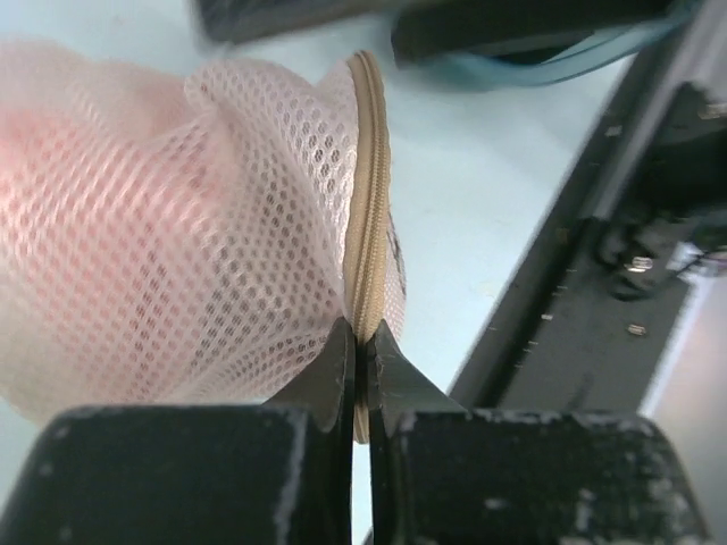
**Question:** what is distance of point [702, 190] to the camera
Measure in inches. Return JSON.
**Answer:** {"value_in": 13.4}

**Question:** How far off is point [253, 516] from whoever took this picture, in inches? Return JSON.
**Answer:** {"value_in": 1.2}

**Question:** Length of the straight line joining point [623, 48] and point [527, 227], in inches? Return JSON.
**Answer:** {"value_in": 5.3}

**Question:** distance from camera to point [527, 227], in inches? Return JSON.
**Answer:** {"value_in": 14.0}

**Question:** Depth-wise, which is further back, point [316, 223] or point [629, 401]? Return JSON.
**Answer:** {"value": "point [629, 401]"}

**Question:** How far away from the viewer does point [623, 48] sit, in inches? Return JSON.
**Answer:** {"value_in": 11.2}

